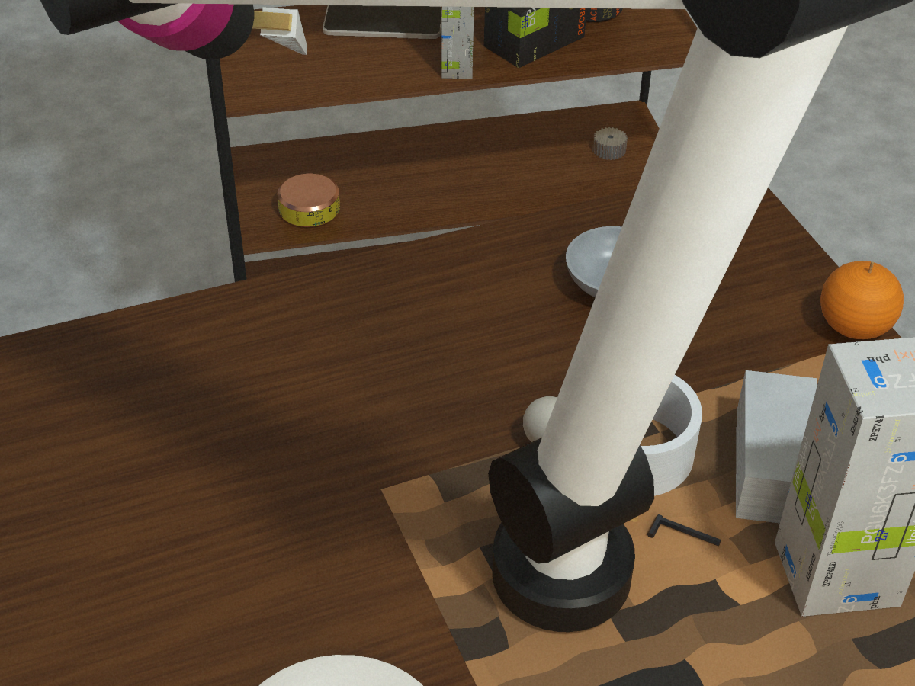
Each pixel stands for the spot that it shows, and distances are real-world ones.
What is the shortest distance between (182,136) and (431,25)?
3.634ft

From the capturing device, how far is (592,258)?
1213 millimetres

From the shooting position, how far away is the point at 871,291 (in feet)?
3.651

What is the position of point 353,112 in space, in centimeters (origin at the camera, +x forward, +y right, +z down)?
(291.2, -21.8, -48.2)

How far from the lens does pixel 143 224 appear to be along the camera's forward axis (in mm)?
2635

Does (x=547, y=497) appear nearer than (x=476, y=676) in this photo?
Yes

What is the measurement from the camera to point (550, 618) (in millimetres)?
928

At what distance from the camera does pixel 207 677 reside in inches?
35.93

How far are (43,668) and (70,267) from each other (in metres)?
1.719

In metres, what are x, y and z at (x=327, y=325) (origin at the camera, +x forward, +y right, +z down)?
(1.159, -0.108, -0.015)

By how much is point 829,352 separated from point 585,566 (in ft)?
0.700

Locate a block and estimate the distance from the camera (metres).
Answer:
(769, 440), 1.008 metres

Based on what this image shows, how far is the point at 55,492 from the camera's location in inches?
40.35

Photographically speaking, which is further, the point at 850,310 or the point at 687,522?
the point at 850,310

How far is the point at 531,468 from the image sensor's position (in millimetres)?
870

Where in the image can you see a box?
(855, 483)

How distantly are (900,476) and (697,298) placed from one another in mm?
249

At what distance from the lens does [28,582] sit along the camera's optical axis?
3.170 ft
